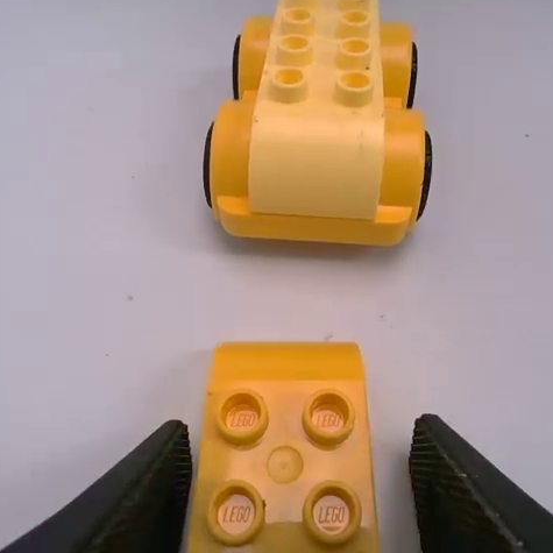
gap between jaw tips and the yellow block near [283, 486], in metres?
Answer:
Looks like 0.016 metres.
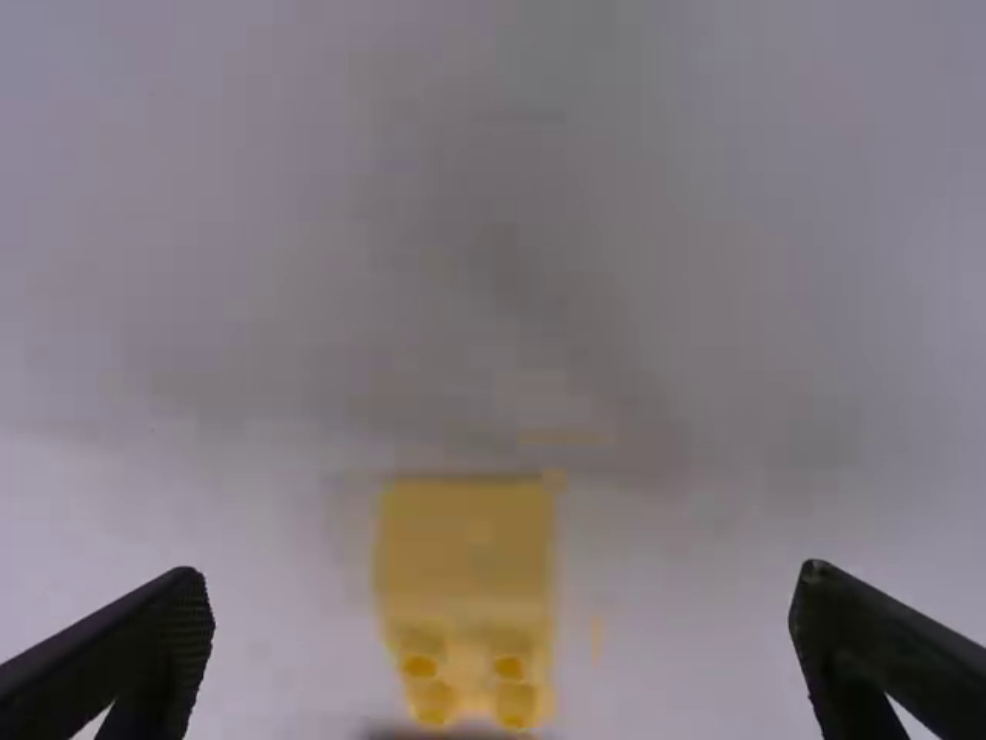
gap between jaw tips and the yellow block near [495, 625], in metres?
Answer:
Looks like 0.018 metres.
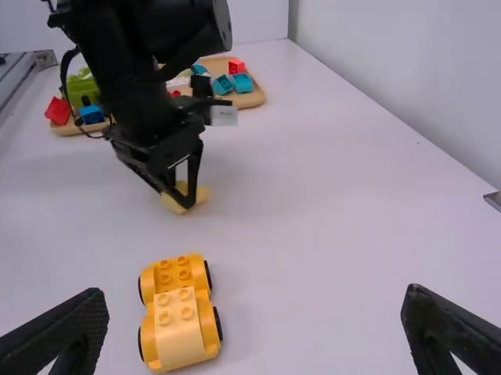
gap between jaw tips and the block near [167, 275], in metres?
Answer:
Looks like 0.190 metres.
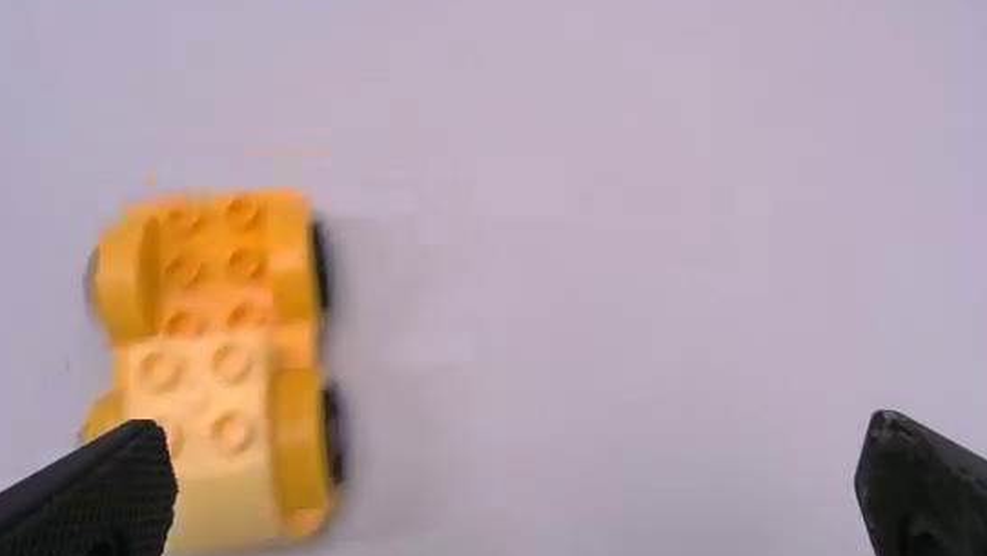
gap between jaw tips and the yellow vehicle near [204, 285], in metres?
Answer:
Looks like 0.125 metres.
